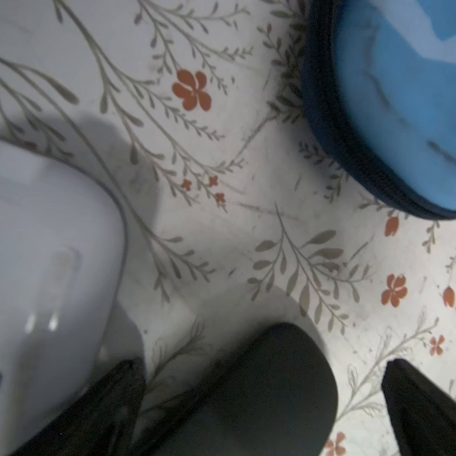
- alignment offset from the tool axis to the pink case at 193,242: Not in the image.
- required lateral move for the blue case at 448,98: Right.
